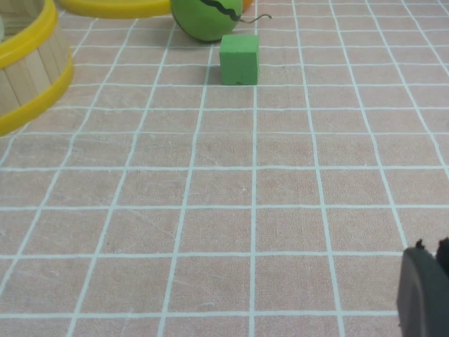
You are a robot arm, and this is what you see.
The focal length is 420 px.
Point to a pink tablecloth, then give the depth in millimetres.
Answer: <283, 186>, 305 mm
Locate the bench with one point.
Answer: No bench in view, so I can't say.
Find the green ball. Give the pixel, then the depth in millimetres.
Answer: <205, 18>, 430 mm
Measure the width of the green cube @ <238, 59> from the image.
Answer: 35 mm
